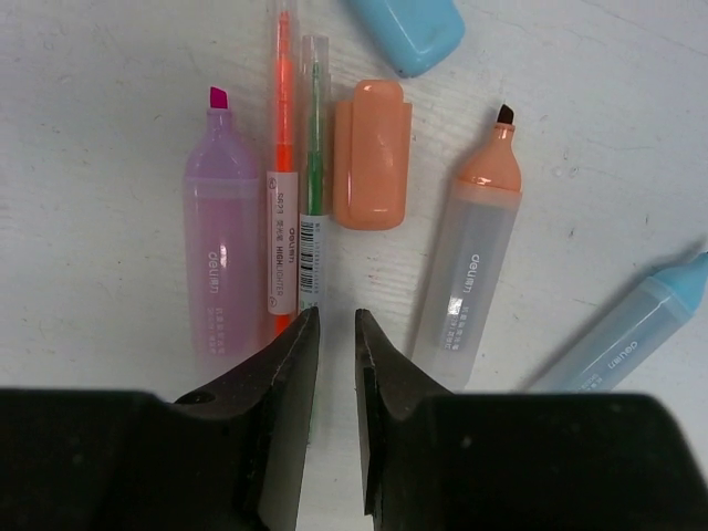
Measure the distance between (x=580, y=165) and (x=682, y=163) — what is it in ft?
0.132

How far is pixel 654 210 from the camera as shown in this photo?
163mm

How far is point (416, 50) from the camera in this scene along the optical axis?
0.121 m

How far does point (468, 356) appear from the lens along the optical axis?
16.1 centimetres

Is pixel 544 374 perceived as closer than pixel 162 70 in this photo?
No

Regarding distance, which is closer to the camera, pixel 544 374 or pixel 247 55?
pixel 247 55

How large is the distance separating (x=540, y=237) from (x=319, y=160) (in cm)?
8.7

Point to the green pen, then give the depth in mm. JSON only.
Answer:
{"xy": [315, 133], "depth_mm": 137}

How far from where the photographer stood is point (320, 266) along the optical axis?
0.497ft

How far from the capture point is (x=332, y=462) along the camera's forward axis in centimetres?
18.2

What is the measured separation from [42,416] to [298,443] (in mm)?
75

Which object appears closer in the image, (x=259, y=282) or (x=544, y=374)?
(x=259, y=282)

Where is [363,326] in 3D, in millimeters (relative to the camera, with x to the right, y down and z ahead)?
(3, 16, 124)

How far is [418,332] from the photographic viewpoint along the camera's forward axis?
6.38 inches

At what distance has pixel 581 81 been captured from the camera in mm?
145

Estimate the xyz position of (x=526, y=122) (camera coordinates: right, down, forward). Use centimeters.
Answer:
(5.9, -5.1, 14.7)

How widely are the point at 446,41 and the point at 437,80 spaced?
0.062ft

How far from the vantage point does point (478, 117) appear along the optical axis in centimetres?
14.5
